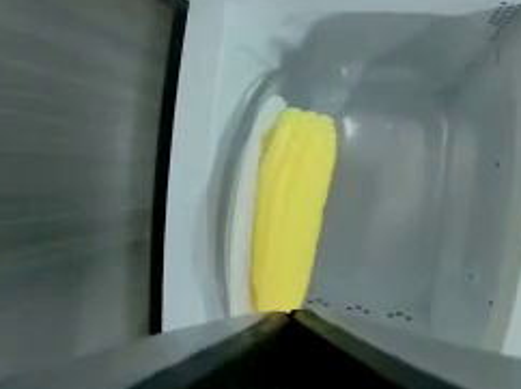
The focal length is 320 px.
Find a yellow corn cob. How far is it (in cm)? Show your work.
Pixel: (293, 203)
Edge pixels: (254, 207), (322, 216)
Span in the image = √((322 - 254)² + (216 - 207)²) = 69 px
True span ≈ 4.8 cm
Distance from the camera = focal length · true span / span in the image = 320 · 4.8 / 69 = 22.3 cm
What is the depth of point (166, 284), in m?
0.192
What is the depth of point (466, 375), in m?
0.061
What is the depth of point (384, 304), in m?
0.426
